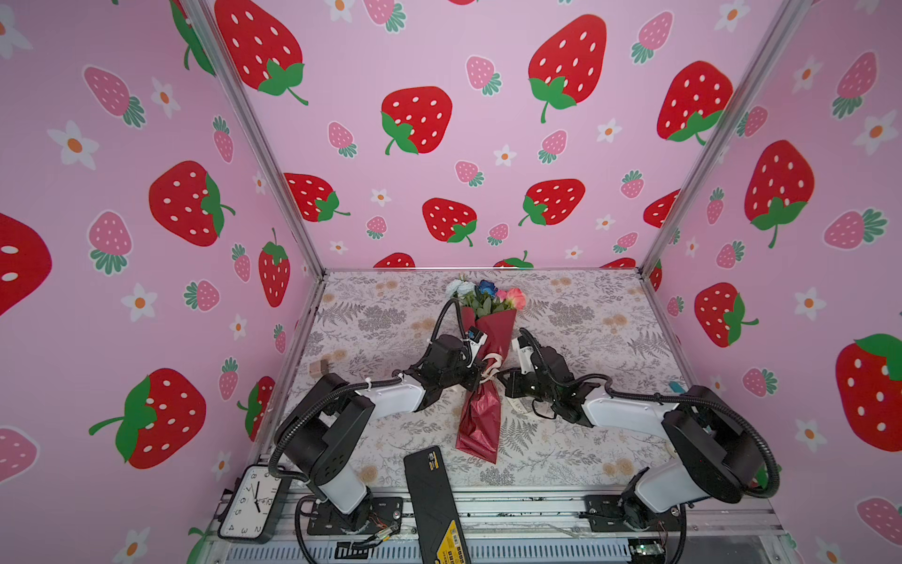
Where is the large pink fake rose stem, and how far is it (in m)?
(519, 297), 1.107 m
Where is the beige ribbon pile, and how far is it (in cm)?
(493, 372), 90.4 cm
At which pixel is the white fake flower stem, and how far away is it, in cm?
(462, 288), 110.5 cm
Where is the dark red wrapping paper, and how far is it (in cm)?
(479, 436), 82.7 cm
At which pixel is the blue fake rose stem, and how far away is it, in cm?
(485, 286), 110.1 cm
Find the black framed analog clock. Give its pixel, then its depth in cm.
(258, 491), 76.1 cm
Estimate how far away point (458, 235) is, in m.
1.17
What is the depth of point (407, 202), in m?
1.08
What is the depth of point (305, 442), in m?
0.46
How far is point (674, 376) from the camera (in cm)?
97.5
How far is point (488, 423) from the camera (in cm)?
86.6
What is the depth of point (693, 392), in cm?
50.2
